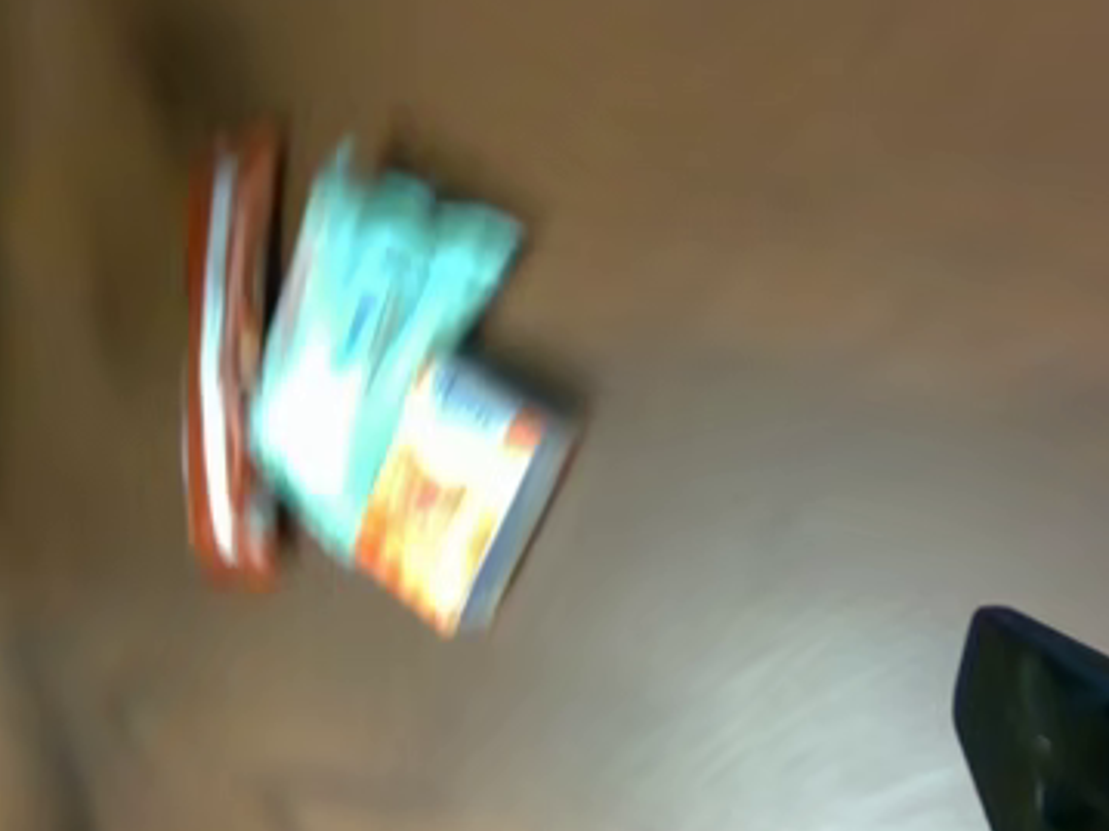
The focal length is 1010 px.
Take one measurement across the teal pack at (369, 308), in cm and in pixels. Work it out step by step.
Real size ≈ 12.5 cm
Endpoints: (279, 490), (429, 188)
Apparent size = √((429 − 279)² + (490 − 188)²) = 337 px
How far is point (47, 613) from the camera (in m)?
0.53
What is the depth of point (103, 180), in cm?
48.4
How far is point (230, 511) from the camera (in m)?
0.40
